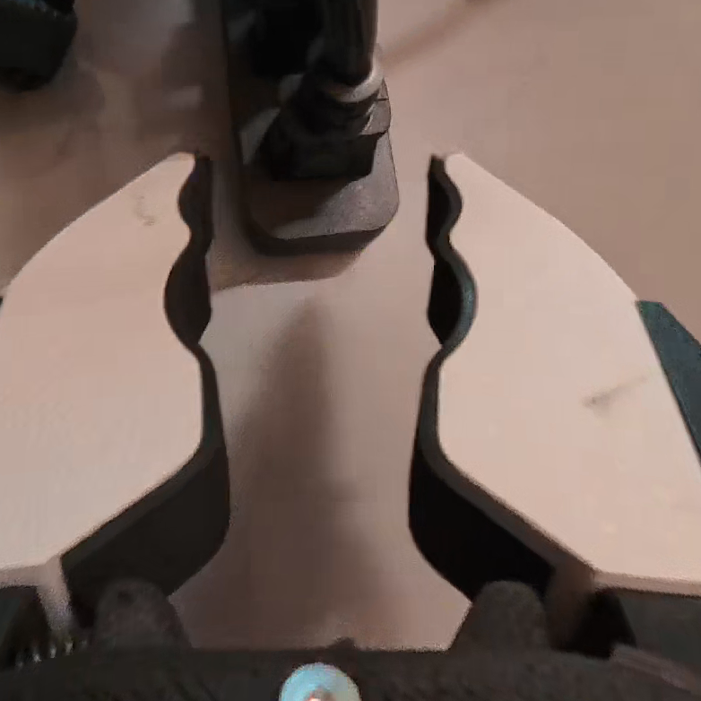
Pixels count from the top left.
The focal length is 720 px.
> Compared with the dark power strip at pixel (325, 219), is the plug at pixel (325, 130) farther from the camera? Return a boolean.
False
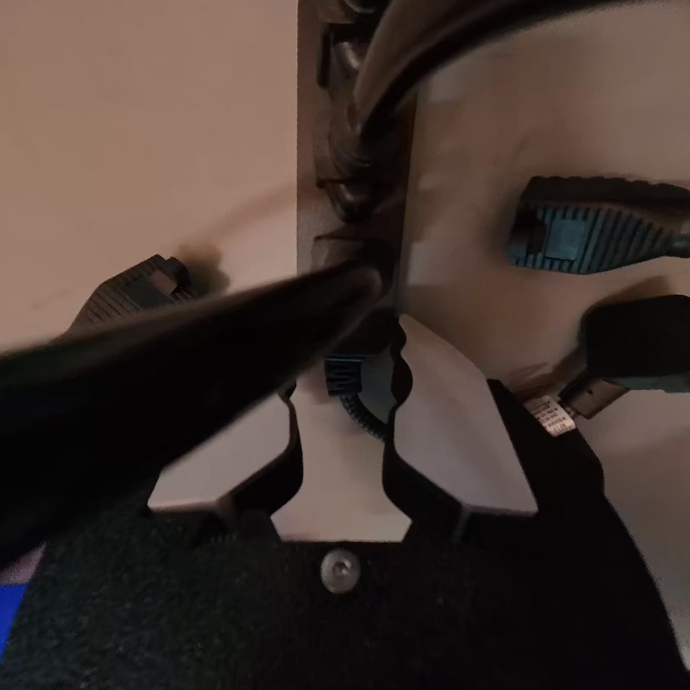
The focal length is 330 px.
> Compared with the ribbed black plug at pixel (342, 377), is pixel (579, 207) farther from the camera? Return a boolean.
False
